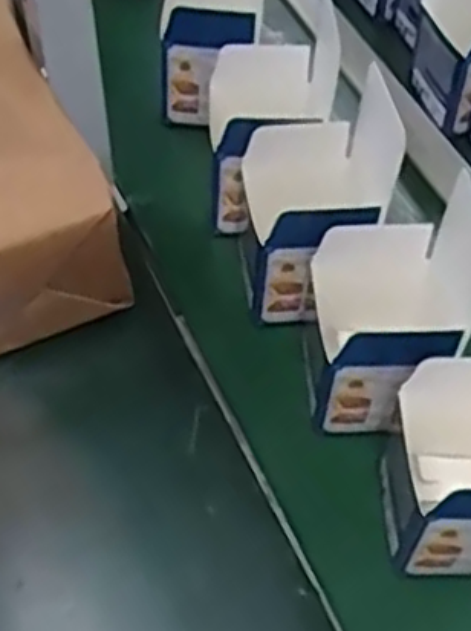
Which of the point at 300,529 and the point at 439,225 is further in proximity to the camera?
the point at 300,529

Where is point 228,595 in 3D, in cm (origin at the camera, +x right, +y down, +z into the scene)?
(-0.5, 17.3, 57.3)

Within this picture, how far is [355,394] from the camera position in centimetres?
59.5

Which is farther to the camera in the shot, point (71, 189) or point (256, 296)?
point (256, 296)

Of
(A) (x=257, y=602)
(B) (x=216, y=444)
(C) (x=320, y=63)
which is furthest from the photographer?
(C) (x=320, y=63)

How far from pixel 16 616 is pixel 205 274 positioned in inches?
11.32

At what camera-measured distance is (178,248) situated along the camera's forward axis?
2.423ft

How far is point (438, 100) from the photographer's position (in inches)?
31.26

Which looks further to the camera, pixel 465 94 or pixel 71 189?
pixel 465 94

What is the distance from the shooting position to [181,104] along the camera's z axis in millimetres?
777

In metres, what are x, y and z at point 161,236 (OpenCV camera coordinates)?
(-0.061, -0.064, 0.743)

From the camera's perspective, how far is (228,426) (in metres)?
0.633

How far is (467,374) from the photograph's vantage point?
54.6 centimetres

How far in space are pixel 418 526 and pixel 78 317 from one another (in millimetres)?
282

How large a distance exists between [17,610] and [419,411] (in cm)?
28.7

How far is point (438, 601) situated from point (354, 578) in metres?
0.063

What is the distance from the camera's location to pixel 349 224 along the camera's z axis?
596mm

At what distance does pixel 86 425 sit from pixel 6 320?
0.094 meters

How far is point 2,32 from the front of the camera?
630 mm

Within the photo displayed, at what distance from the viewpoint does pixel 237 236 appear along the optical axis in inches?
28.53

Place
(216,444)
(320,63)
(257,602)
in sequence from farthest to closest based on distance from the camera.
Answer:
(320,63)
(216,444)
(257,602)

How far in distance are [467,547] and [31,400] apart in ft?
1.043

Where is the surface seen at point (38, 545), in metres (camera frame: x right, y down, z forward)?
(-0.133, 0.155, 0.617)
